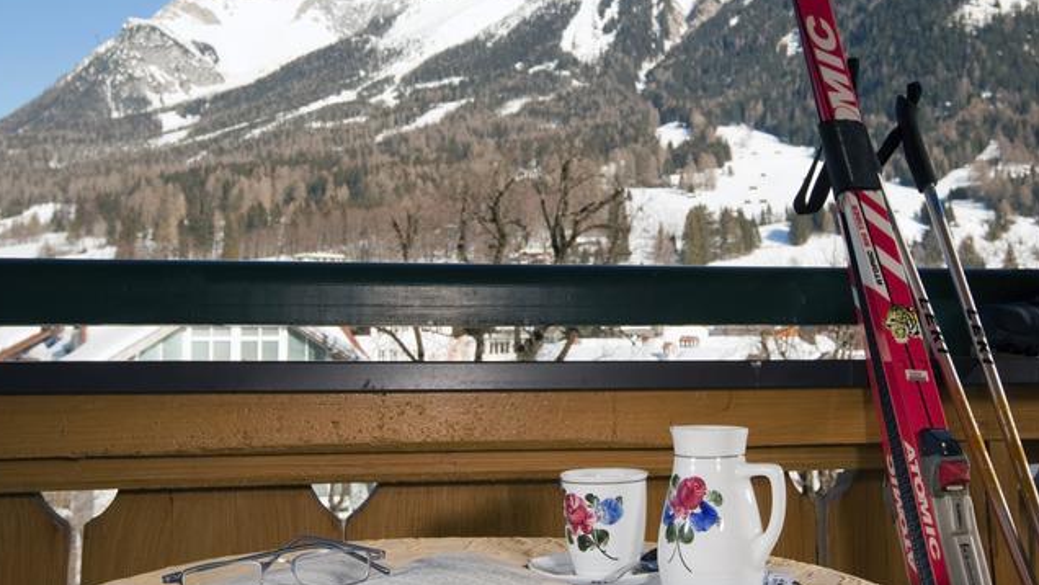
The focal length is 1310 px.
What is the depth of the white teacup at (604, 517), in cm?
88.9
